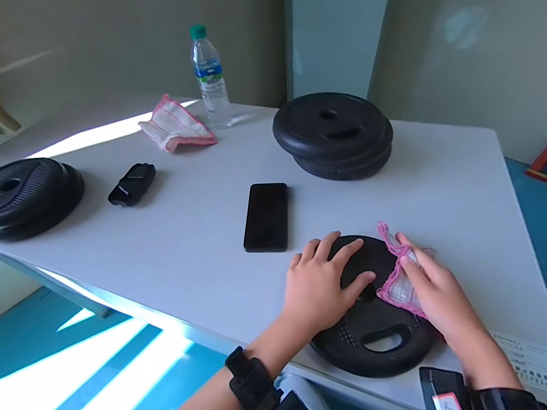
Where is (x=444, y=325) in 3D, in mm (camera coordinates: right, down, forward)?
(188, 134, 286)

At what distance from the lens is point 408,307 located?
12.34 inches

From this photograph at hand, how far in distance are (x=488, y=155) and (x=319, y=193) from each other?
337mm

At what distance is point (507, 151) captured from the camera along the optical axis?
1.620m

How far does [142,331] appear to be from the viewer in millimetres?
1073

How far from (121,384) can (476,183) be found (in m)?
1.296

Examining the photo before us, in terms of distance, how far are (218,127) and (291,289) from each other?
51.3cm

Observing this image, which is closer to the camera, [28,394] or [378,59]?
[28,394]

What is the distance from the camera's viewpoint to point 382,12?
122.1cm

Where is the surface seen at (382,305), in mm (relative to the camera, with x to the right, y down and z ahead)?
(138, 127, 327)

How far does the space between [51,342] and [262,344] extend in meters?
1.271

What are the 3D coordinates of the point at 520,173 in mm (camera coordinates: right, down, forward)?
(1465, -187, 1535)

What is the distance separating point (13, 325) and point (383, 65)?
223.4cm

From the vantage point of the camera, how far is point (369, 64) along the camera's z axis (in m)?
1.367

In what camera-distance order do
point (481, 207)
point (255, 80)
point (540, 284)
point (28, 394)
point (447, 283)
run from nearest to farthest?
1. point (447, 283)
2. point (540, 284)
3. point (481, 207)
4. point (28, 394)
5. point (255, 80)

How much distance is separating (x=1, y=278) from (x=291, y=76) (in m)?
1.850

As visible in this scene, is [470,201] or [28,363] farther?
[28,363]

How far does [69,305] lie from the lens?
1145 mm

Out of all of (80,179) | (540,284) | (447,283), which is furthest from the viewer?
(80,179)

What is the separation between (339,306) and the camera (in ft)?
1.002

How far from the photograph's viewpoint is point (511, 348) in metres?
0.315

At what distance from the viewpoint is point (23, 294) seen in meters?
1.370

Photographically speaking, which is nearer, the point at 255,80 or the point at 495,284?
the point at 495,284
